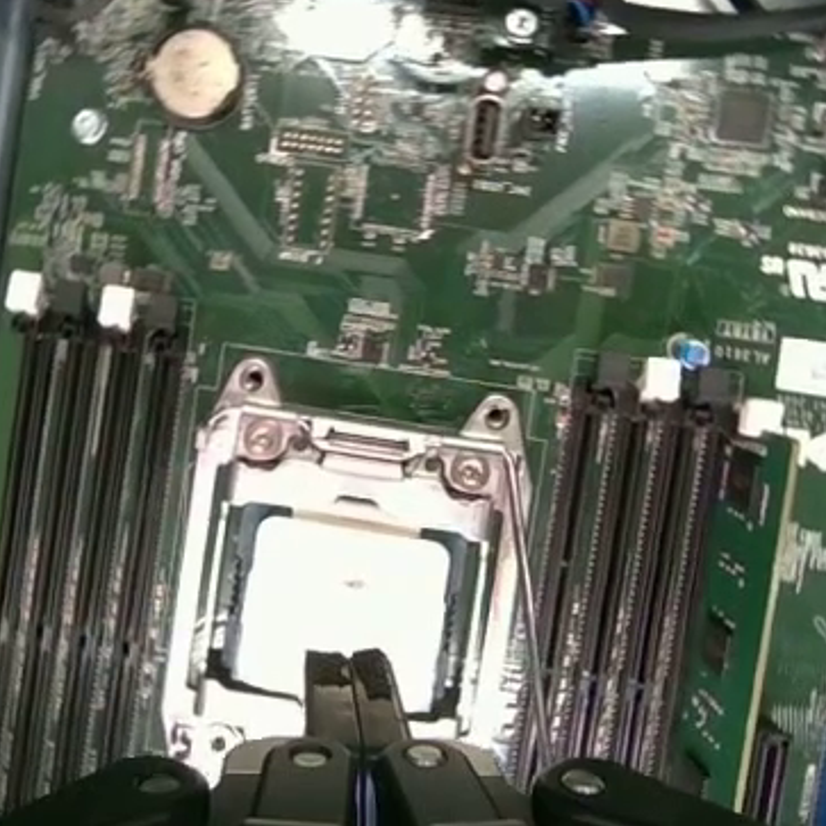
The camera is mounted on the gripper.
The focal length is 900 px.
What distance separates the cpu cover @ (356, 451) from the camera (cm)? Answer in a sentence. The distance between the lens and the cpu cover @ (356, 451) is 19.9 cm.
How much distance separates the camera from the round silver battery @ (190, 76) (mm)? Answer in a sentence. The estimated depth of the round silver battery @ (190, 76) from the camera is 201 mm.
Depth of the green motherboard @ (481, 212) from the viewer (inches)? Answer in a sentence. Seen from the camera, the green motherboard @ (481, 212) lies at a depth of 8.0 in.
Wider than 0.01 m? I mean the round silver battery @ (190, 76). yes
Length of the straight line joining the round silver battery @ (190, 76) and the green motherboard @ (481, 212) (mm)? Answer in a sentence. The Euclidean distance from the round silver battery @ (190, 76) to the green motherboard @ (481, 212) measures 72 mm.
